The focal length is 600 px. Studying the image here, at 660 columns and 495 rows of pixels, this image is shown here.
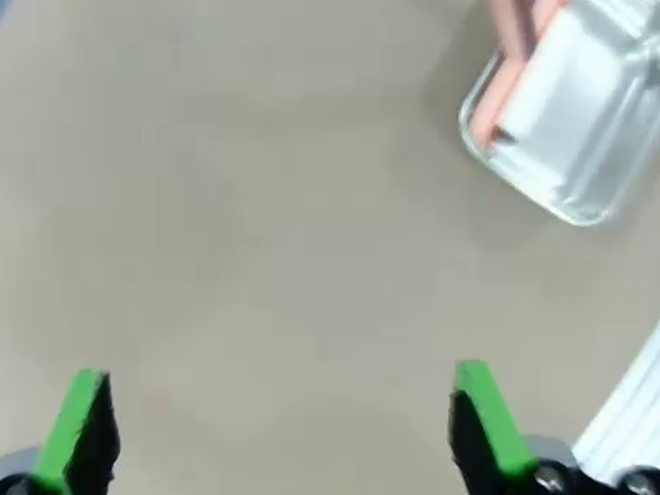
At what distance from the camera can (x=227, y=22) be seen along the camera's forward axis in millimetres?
426

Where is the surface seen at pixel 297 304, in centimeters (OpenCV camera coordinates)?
(-2.4, 4.2, 44.9)

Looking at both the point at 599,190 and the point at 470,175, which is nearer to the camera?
the point at 599,190

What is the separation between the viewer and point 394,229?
0.44 meters

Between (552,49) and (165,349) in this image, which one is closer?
(552,49)

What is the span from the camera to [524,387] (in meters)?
0.46

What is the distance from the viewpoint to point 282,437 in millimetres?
460

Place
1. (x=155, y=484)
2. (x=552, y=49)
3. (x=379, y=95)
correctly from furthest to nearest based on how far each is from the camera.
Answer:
(x=155, y=484) → (x=379, y=95) → (x=552, y=49)

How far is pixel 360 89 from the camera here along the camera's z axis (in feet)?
1.42

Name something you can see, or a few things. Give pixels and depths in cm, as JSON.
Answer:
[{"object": "bare table", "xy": [242, 169], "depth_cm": 43.8}, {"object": "pan", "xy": [582, 80], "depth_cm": 42.9}]

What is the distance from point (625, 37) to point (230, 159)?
12.85 inches

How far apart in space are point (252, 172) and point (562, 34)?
0.24 meters

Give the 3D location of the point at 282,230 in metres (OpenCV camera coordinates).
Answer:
(-0.035, -0.012, 0.443)

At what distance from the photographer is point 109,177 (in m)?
0.44

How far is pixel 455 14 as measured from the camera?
0.42 m

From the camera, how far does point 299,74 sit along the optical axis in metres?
0.43

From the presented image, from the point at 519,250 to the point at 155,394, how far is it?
30.2 cm

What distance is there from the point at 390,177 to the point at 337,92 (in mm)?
73
